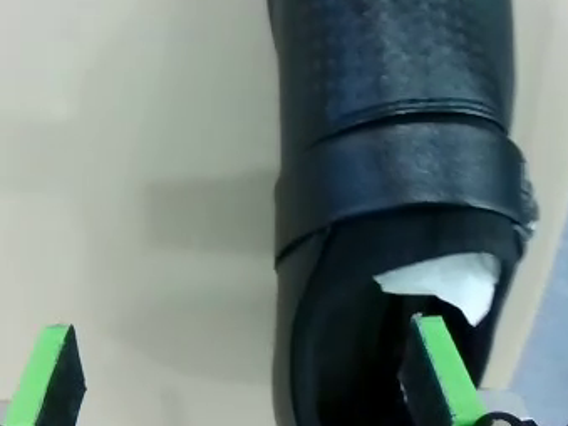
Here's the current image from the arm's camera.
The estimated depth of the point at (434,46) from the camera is 15.5 cm.
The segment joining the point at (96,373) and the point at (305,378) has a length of 13.6 cm.
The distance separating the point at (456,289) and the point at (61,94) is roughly 15.9 cm.
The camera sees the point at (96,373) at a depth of 26.7 cm.
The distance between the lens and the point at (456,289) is 15.1 cm.
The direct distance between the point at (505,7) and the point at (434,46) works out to 4.5 cm.
